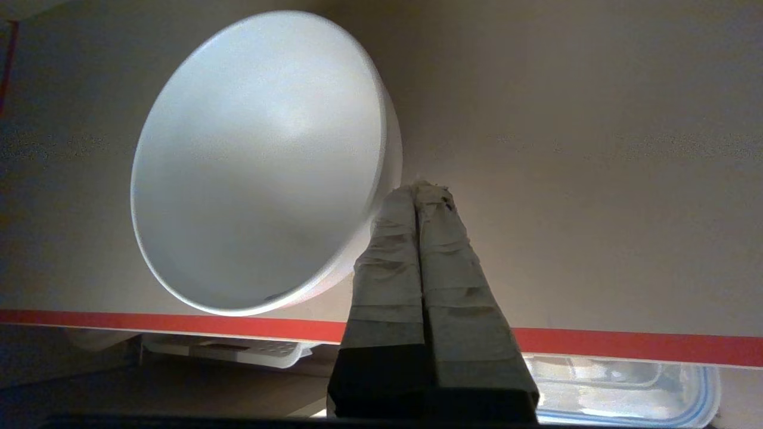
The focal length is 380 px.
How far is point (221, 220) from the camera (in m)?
0.175
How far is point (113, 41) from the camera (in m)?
0.289
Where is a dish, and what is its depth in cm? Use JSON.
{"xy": [256, 161], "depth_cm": 18.8}
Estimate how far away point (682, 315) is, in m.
0.136
